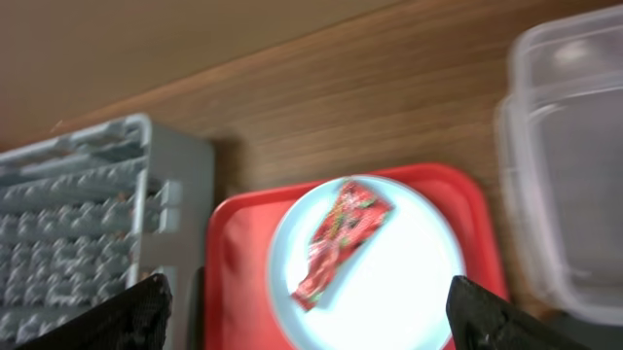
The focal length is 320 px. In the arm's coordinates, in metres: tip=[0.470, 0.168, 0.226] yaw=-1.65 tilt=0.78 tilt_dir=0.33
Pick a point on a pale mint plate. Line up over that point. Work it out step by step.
Pale mint plate: at (380, 310)
Spot straight below the gripper: (395, 271)
Offset right in the image ≈ -0.017 m
Offset up in the image ≈ -0.036 m
Image right, in the arm's axes = (cos(yaw), sin(yaw)) = (cos(-1.65), sin(-1.65)) = (-0.079, -0.997)
Image up, in the arm's axes = (-sin(yaw), cos(yaw)) = (0.997, -0.079)
Move = offset right · image right + offset up · image up = -0.017 · (-0.079, -0.997) + (-0.036) · (0.997, -0.079) = (-0.035, 0.020) m
New position = tip + move = (0.470, 0.168) + (-0.035, 0.020) = (0.435, 0.188) m
Length of the move = √((-0.035)² + 0.020²) = 0.040 m
Lined up already (within 0.02 m)? 0.040 ≥ 0.02, so no
